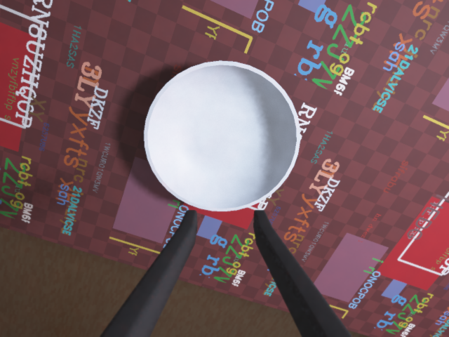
How far must the jaws travel forward to reach the level of the bowl seen at x=222, y=135?
Answer: 133 millimeters
Along the approach axis only, how far from the fingertips to the spot at x=130, y=177?
Answer: 135 millimeters
In this image, is the spot at x=91, y=232 less than 500 millimeters from the tips of the fingers?
Answer: Yes
